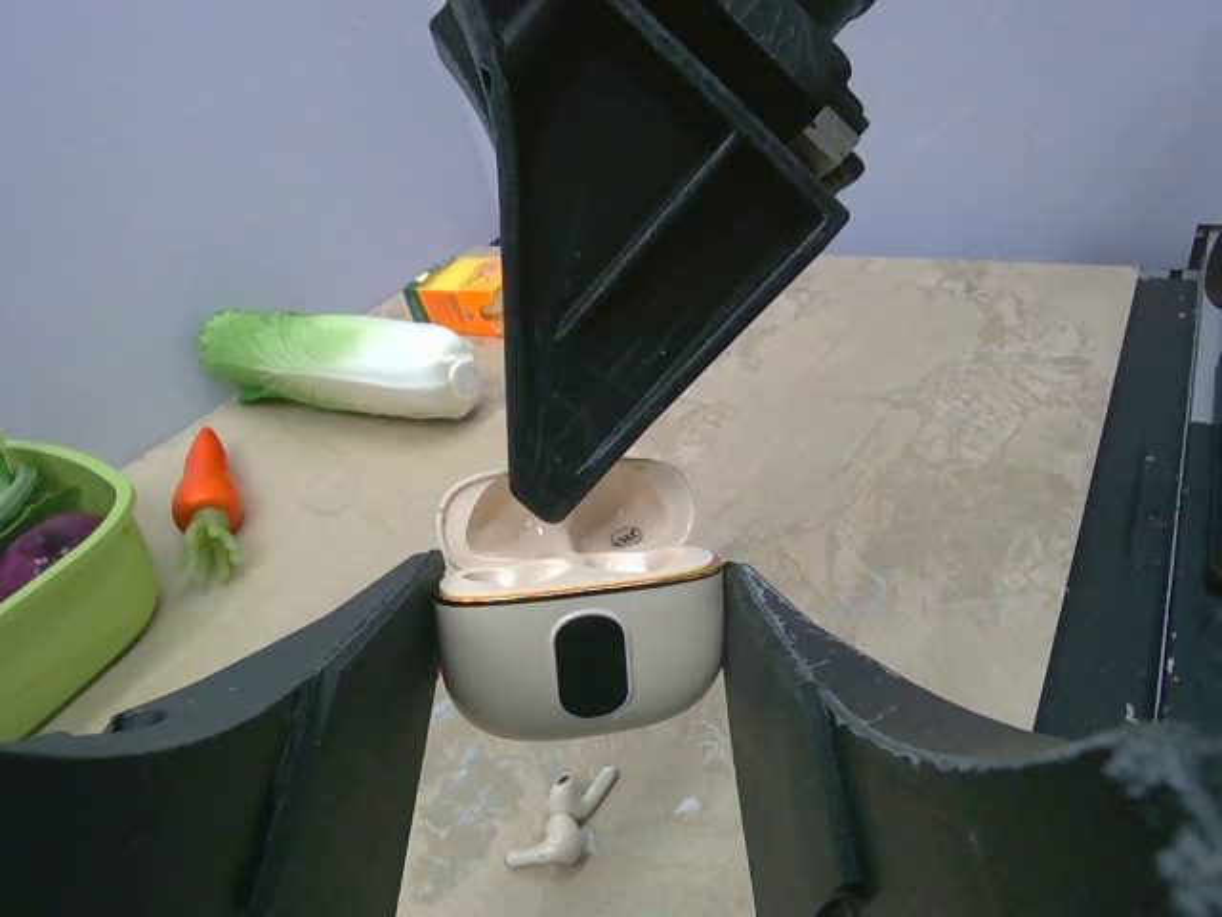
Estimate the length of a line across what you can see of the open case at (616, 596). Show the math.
Actual size ~ 5.1 cm
Edge pixels: (436, 613), (723, 587)
Apparent size = sqrt((723 - 436)**2 + (613 - 587)**2) = 288 px
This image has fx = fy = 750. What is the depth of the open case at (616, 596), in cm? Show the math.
Distance from the camera = focal length * actual size / apparent size = 750 * 5.1 / 288 = 13.3 cm
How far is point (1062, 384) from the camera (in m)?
0.462
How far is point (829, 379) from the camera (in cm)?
51.9
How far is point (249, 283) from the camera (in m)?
0.708
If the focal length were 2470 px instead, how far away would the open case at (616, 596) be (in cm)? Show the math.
Distance from the camera = focal length * actual size / apparent size = 2470 * 5.1 / 288 = 43.7 cm
